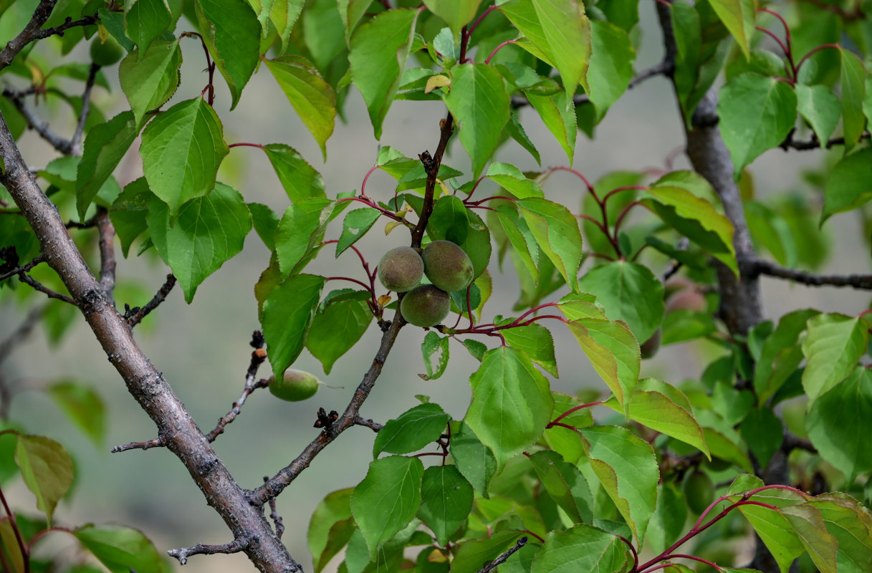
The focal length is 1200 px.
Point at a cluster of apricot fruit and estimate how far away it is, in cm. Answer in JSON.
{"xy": [436, 271], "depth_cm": 53.9}
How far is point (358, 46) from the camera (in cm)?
50.3
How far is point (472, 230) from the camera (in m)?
0.558
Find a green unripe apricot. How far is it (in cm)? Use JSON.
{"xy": [294, 385], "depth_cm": 63.1}
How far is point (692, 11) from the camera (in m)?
0.764
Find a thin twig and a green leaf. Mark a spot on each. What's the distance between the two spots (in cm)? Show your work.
Thin twig: at (248, 387), depth ~ 64.0 cm
Green leaf: at (380, 60), depth ~ 50.2 cm
Difference in the image plane ~ 16.7 cm
Depth difference = 64.0 - 50.2 = 13.8 cm
Distance = sqrt(difference in the image plane**2 + depth difference**2) = sqrt(16.7**2 + 13.8**2) = 21.7 cm
